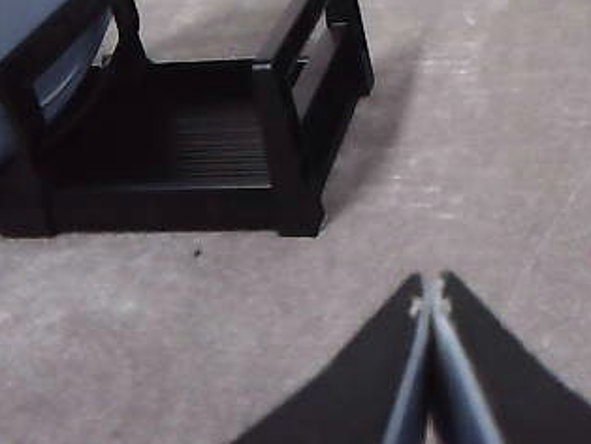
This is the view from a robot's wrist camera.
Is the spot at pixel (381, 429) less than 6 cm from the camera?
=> no
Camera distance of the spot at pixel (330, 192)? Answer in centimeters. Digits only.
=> 36.3
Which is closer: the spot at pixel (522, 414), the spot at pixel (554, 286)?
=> spot at pixel (522, 414)
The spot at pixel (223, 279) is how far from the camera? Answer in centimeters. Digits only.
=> 33.6
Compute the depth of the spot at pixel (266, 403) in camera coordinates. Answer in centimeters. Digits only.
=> 28.4
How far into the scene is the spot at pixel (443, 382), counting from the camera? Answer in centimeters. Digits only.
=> 11.1
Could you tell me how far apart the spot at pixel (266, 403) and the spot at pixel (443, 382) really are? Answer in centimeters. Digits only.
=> 17.8
